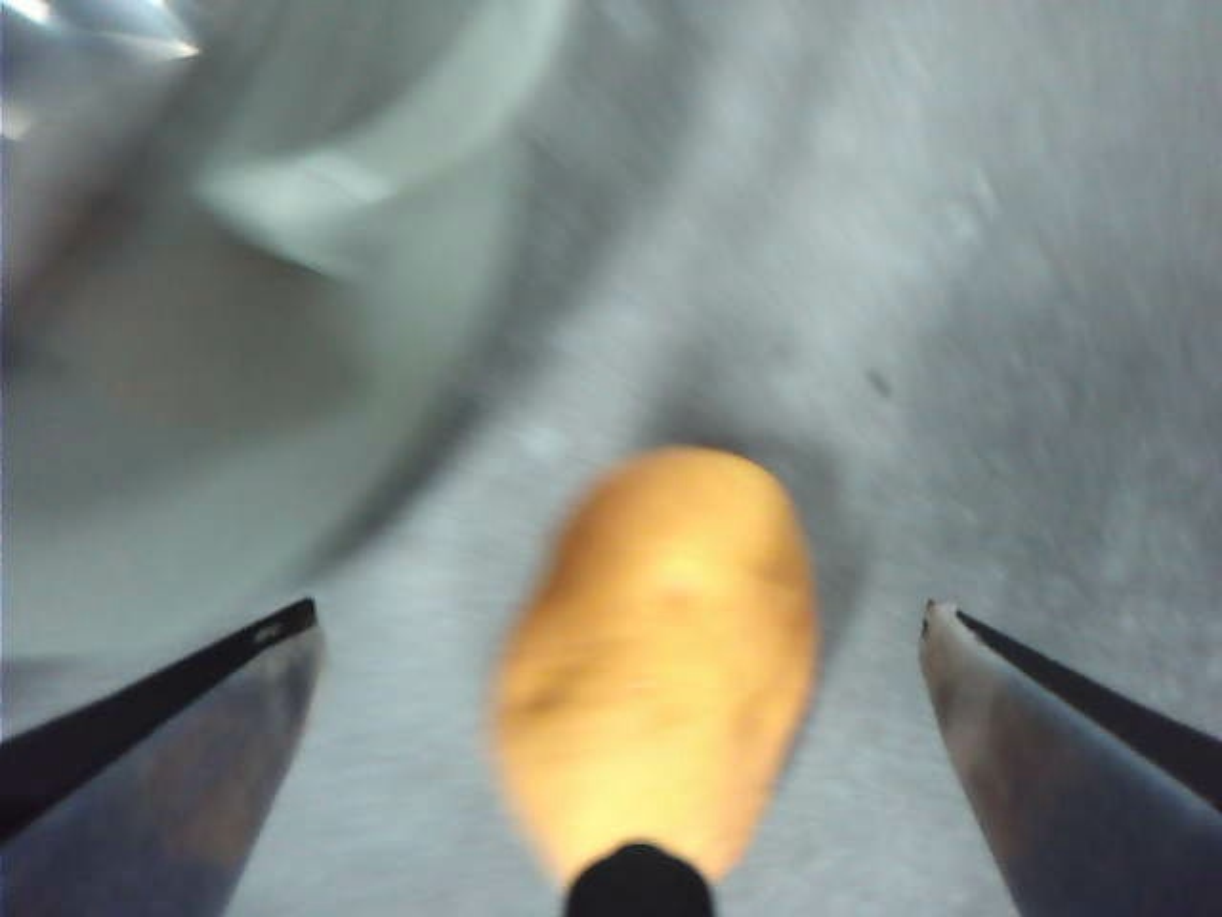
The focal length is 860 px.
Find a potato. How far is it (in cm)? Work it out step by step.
Pixel: (655, 677)
Endpoints: (583, 867), (737, 458)
Apparent size = √((737 − 583)² + (867 − 458)²) = 437 px
Physical size ≈ 8.6 cm
Depth = focal length × physical size ÷ apparent size = 860 × 8.6 ÷ 437 = 16.9 cm
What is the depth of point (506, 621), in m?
0.22
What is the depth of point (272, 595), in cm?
23.4
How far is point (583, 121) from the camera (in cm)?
25.0
